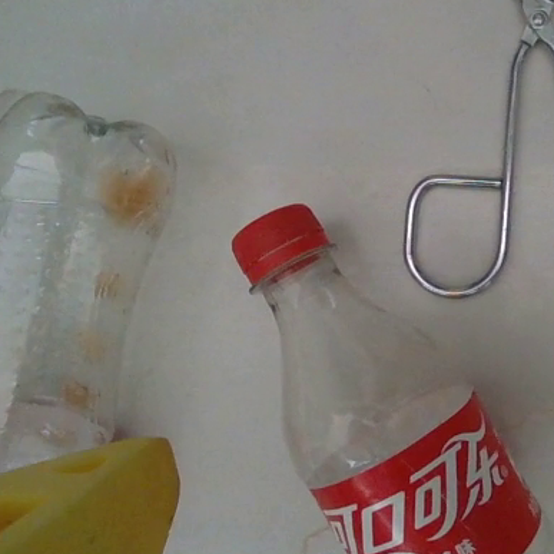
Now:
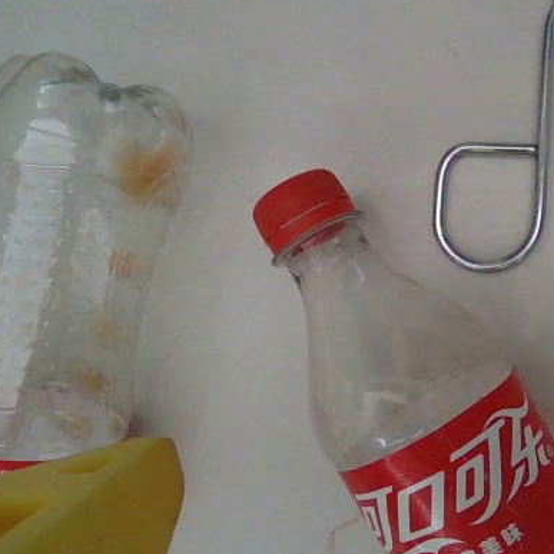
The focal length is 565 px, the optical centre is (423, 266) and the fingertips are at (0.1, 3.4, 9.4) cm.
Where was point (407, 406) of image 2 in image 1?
[373, 429]
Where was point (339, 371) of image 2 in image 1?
[311, 394]
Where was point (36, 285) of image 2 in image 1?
[25, 313]
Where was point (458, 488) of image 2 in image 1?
[417, 507]
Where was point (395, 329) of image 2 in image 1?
[363, 356]
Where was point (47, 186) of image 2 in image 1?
[36, 220]
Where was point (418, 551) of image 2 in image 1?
out of view
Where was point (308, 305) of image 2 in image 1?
[283, 332]
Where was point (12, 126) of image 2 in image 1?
[2, 160]
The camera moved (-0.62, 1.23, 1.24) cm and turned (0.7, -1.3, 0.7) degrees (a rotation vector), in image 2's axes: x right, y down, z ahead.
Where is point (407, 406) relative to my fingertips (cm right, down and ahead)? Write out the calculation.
In image 1: (373, 429)
Lens distortion: small
Corrected for the turn = (373, 429) rotated by (-0.7, 1.3, -0.7) degrees = (388, 437)
Shift in y = 437 − 406 = 31 px
Pixels from centre = 437 − 266 = 171 px
Depth = (focal length × move down − pixels from centre × move ahead) ÷ shift = (565 × 1.23 − 171 × 1.24) ÷ 31 = (694.95 − 212.04) ÷ 31 = 482.91 ÷ 31 = 15.6 cm
Right of the camera = (x − centre x) × depth ÷ focal length = (407 − 423) × 15.6 ÷ 565 = -0.4 cm
Down from the camera = (y − centre y) × depth ÷ focal length = (406 − 266) × 15.6 ÷ 565 = 3.9 cm
Offset = (right, down, depth) − fingertips = (-0.4, 3.9, 15.6) − (0.1, 3.4, 9.4) = (-0.5, 0.5, 6.2) cm
Is that point where the fingertips would close? no
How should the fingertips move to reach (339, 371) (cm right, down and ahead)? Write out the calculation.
In image 1: (311, 394)
Lens distortion: small
Corrected for the turn = (311, 394) rotated by (-0.7, 1.3, -0.7) degrees = (326, 402)
Shift in y = 402 − 371 = 31 px
Pixels from centre = 402 − 266 = 136 px
Depth = (focal length × move down − pixels from centre × move ahead) ÷ shift = (565 × 1.23 − 136 × 1.24) ÷ 31 = (694.95 − 168.64) ÷ 31 = 526.31 ÷ 31 = 17.0 cm
Right of the camera = (x − centre x) × depth ÷ focal length = (339 − 423) × 17.0 ÷ 565 = -2.5 cm
Down from the camera = (y − centre y) × depth ÷ focal length = (371 − 266) × 17.0 ÷ 565 = 3.2 cm
Offset = (right, down, depth) − fingertips = (-2.5, 3.2, 17.0) − (0.1, 3.4, 9.4) = (-2.6, -0.2, 7.6) cm
Is that point where the fingertips would close? no
